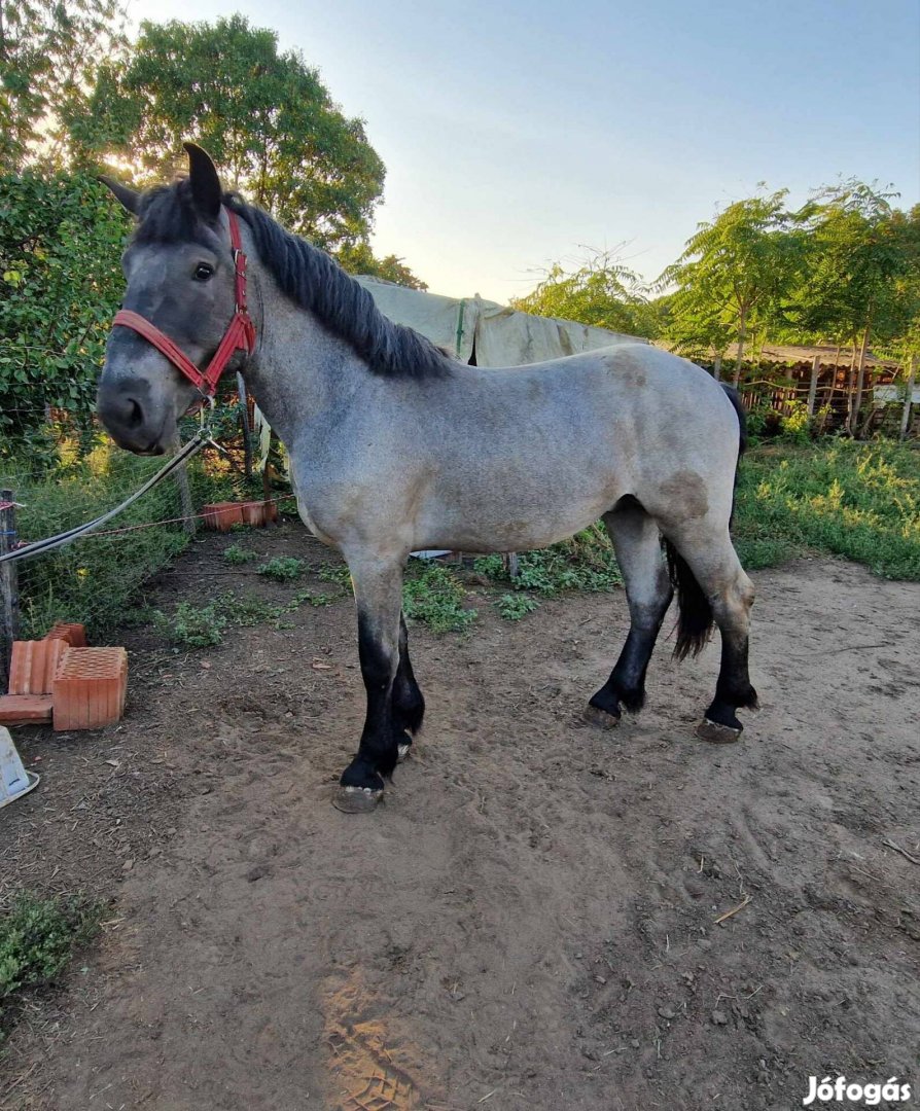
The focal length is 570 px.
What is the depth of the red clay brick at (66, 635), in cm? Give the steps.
Edges: (45, 636), (86, 639)
Physical size ~ 24.4 cm
Apparent size = sqrt((86 - 45)**2 + (639 - 636)**2) = 41 px
Depth = focal length * physical size / apparent size = 570 * 24.4 / 41 = 339.2 cm
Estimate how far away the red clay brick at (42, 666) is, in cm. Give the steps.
Edges: (12, 648), (69, 648)
Physical size ~ 29.6 cm
Apparent size = 69 - 12 = 57 px
Depth = focal length * physical size / apparent size = 570 * 29.6 / 57 = 296.0 cm
